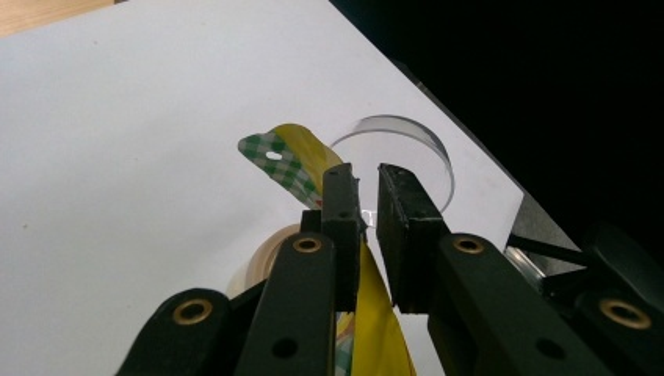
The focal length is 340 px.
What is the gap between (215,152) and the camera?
12.63 inches

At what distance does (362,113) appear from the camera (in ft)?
1.406

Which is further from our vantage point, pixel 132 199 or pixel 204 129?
pixel 204 129

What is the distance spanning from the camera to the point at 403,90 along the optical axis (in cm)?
48.3

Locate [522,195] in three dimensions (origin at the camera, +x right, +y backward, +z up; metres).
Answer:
(0.280, -0.499, -0.010)

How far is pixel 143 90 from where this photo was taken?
31.5 cm

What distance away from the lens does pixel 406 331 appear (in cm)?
33.3

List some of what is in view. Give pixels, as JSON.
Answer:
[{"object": "clear bowl", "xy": [400, 141]}]

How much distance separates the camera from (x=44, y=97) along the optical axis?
275 millimetres

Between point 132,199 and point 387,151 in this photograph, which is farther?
point 132,199

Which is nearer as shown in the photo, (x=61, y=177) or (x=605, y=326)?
(x=605, y=326)

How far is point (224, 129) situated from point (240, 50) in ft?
0.359

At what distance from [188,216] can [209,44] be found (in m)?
0.200

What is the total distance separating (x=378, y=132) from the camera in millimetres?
176

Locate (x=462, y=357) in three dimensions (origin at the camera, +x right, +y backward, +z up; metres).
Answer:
(0.026, -0.066, -0.033)

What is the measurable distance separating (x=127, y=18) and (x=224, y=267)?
270 millimetres

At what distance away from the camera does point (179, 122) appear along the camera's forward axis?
1.043 feet

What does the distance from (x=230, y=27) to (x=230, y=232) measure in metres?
0.247
